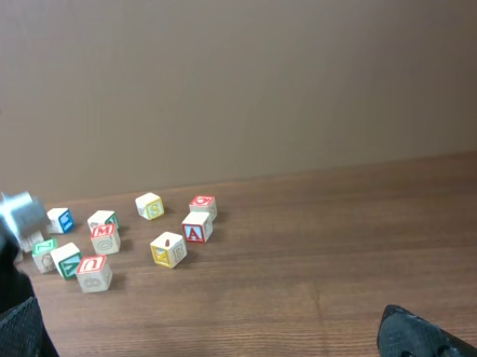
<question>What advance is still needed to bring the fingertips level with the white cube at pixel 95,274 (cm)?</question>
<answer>Approx. 24.9 centimeters.</answer>
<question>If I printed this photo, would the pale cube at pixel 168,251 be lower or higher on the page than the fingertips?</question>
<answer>Higher.</answer>
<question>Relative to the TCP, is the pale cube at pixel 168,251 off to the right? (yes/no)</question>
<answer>No.</answer>
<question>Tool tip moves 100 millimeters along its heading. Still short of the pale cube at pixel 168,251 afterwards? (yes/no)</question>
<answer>Yes.</answer>
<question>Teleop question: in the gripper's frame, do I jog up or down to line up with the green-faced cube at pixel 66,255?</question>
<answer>Down.</answer>
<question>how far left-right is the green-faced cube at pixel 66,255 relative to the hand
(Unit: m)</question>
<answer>0.180 meters to the left.</answer>
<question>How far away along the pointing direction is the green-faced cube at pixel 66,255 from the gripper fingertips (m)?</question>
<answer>Approx. 0.288 meters.</answer>
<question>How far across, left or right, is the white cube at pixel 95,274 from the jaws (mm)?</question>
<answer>132 millimeters to the left.</answer>
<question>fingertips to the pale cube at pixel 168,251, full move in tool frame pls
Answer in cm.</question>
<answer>5.1 centimeters to the left / 16.4 centimeters down / 27.6 centimeters forward.</answer>
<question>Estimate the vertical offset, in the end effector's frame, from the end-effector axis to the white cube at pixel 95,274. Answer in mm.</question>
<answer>177 millimeters down.</answer>
